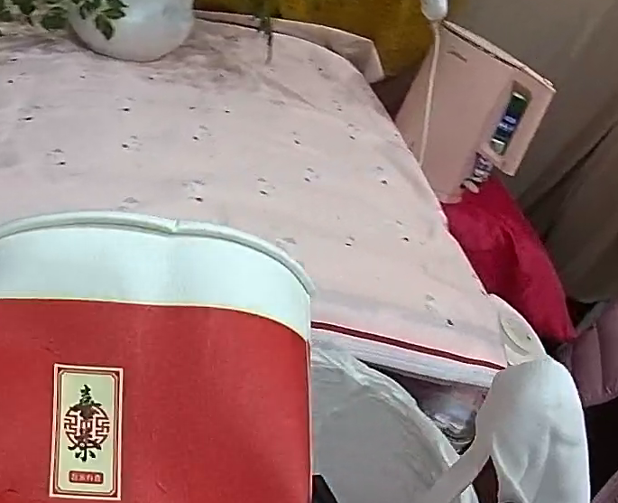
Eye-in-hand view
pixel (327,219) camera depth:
0.518 m
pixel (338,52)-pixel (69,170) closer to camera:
pixel (69,170)
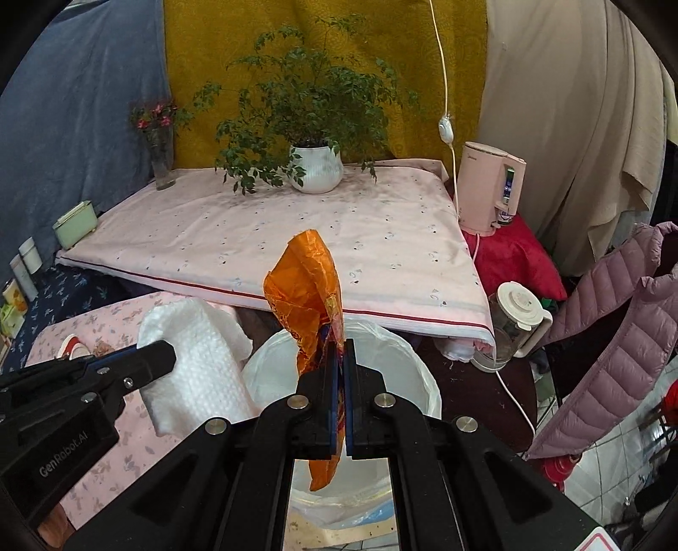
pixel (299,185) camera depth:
0.682 m
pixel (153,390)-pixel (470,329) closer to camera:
pixel (153,390)
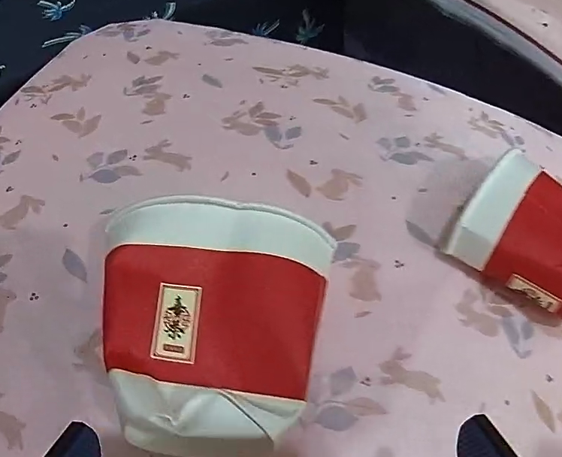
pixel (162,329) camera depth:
0.145 m
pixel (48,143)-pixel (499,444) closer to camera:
pixel (499,444)
